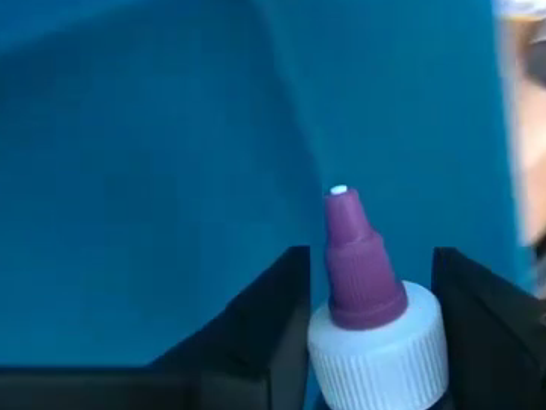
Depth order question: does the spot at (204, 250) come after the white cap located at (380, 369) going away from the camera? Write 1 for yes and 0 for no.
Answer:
1
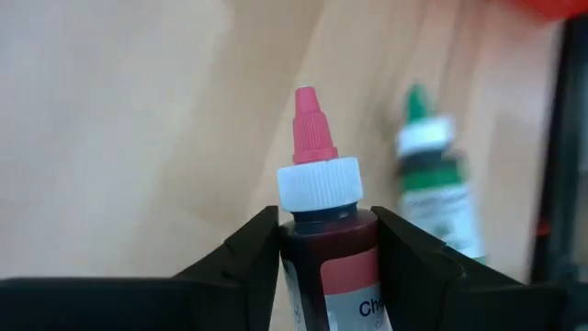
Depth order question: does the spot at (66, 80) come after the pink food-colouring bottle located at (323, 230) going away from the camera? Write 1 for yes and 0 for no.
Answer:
1
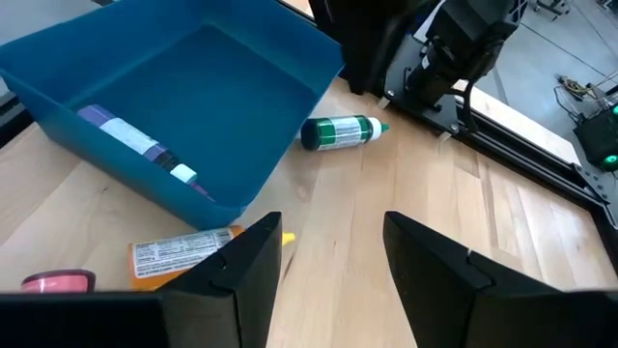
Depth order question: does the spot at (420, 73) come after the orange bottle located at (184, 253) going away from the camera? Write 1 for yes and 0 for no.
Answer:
1
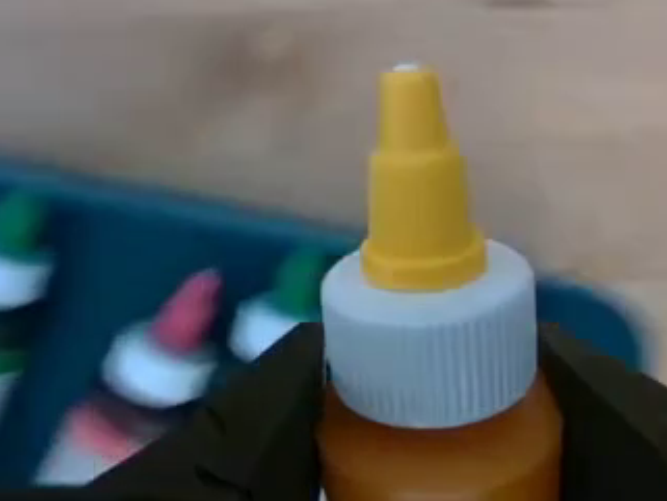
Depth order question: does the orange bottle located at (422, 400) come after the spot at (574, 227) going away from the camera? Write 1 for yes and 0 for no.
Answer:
0
